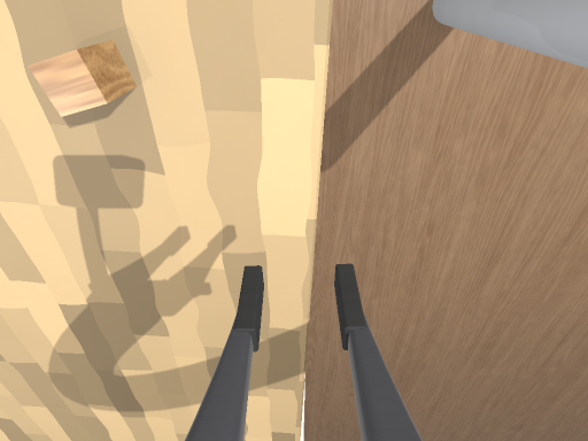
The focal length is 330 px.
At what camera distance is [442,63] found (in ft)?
2.780

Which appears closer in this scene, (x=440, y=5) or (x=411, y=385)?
(x=440, y=5)

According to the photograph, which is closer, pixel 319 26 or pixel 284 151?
pixel 319 26

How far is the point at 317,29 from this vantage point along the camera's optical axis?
19.9 cm

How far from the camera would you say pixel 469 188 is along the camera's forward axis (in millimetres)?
1047

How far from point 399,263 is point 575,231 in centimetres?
57.9

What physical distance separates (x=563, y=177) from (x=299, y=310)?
1.068 meters

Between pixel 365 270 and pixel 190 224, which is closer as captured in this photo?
pixel 190 224

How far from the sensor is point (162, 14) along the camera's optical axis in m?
0.199

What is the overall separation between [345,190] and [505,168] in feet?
1.574

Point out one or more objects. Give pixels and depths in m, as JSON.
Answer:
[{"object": "block", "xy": [84, 77], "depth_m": 0.184}]

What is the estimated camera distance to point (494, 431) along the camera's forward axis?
1937mm

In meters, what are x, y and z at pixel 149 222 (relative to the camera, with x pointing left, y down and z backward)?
(0.125, 0.001, -0.289)

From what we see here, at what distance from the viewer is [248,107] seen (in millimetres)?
228

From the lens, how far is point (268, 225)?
285mm

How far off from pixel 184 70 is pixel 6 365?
477mm

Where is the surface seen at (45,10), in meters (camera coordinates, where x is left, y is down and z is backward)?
(0.150, -0.126, -0.201)

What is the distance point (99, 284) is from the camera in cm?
33.8
